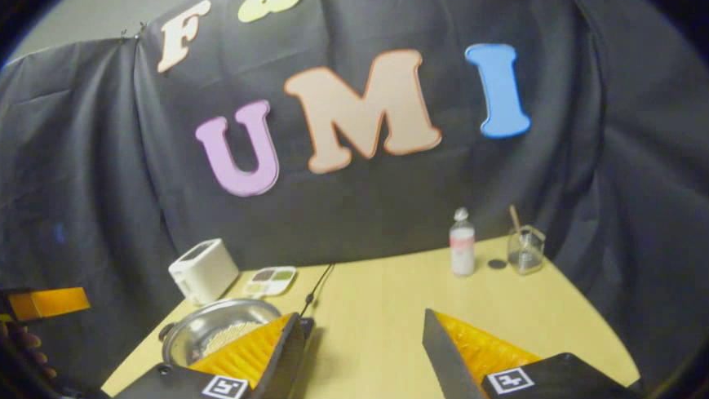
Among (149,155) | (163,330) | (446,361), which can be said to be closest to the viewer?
(446,361)

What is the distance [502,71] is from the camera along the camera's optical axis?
1.861 ft

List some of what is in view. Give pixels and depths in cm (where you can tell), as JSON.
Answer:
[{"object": "glass holder", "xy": [525, 250]}, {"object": "black cord", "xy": [309, 299]}, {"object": "small bottle", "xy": [462, 252], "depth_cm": 60.4}, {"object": "pot", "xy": [217, 321], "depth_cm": 48.7}]

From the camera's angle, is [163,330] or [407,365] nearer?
[407,365]

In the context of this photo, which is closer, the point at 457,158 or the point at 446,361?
the point at 446,361

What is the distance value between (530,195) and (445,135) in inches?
13.59

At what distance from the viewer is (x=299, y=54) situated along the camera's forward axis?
0.607 metres

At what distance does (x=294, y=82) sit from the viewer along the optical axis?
2.088 feet

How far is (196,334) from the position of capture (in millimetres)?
430

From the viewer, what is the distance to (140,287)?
25.67 inches

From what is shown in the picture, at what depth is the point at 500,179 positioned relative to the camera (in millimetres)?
688

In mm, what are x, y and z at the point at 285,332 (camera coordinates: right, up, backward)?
(-35, -76, -114)

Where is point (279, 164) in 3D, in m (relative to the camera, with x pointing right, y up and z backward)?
(-0.214, 0.115, -0.722)

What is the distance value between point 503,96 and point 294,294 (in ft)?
2.859

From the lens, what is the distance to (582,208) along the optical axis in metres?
0.660

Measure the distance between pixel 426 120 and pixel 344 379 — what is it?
0.703m

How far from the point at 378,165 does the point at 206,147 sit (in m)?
0.532

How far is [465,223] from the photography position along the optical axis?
0.604 meters
